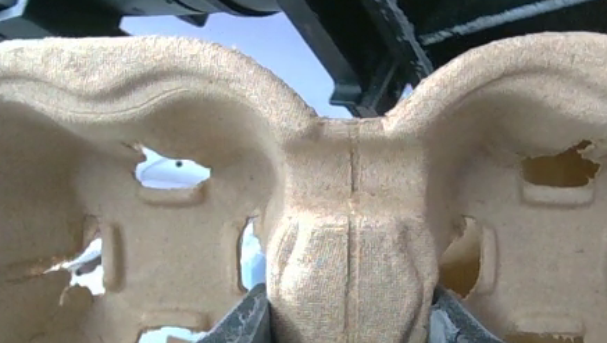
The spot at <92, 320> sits 6.6 inches from the camera.
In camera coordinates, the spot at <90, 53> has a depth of 5.1 inches.
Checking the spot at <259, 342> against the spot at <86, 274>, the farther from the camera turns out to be the spot at <86, 274>.
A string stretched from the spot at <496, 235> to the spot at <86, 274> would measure 4.4 inches.
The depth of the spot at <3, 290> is 6.0 inches.
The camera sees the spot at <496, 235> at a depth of 6.1 inches.
